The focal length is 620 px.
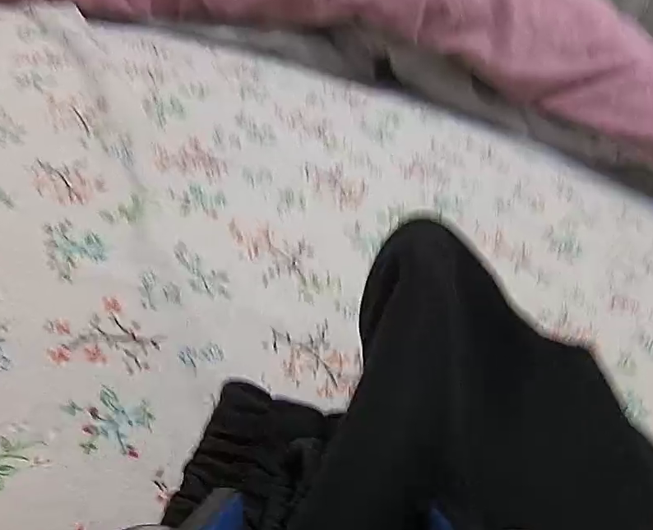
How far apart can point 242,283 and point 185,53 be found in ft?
1.16

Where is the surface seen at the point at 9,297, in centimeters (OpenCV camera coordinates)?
(-16.7, 1.2, 29.4)

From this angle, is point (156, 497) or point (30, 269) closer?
point (156, 497)

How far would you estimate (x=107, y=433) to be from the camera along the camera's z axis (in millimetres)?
252

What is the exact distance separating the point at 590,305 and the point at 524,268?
2.59 inches

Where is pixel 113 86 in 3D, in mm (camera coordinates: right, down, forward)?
(-177, -156, 485)

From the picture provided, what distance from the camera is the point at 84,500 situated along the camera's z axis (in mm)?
224

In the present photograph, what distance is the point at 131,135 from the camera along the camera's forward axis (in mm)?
444

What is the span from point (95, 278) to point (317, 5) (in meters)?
0.45

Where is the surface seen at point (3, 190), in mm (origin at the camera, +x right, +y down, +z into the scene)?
(-207, -55, 358)

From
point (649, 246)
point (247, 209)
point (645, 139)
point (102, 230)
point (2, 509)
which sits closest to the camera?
point (2, 509)

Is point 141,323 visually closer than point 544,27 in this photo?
Yes

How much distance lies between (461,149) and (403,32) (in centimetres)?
15.6

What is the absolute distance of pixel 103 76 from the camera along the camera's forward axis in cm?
49.7

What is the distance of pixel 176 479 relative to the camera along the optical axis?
9.67 inches

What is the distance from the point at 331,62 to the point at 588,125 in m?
0.33

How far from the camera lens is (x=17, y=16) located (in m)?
0.57

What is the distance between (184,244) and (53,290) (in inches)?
3.61

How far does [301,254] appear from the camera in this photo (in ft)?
1.32

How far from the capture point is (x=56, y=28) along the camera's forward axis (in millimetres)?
560

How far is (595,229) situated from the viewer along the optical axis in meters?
0.61

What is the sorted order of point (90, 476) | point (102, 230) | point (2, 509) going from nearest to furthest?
point (2, 509) → point (90, 476) → point (102, 230)
